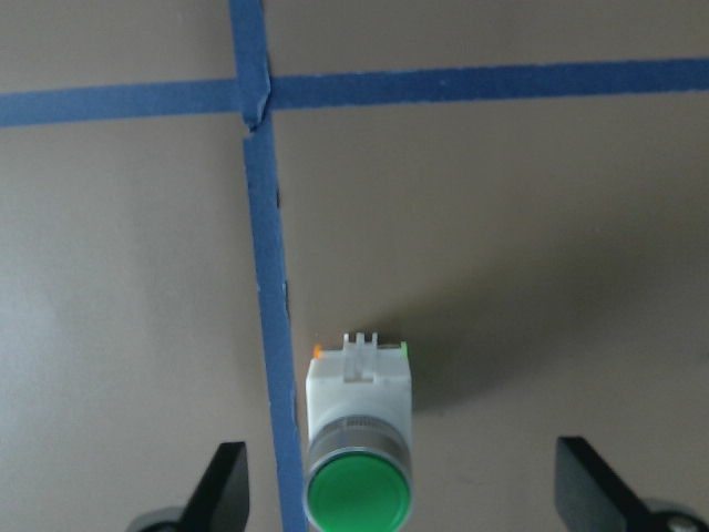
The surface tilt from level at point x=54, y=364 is 0°.
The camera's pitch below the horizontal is 76°.
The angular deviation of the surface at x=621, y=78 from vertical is 86°.
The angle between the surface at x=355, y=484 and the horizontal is 2°.
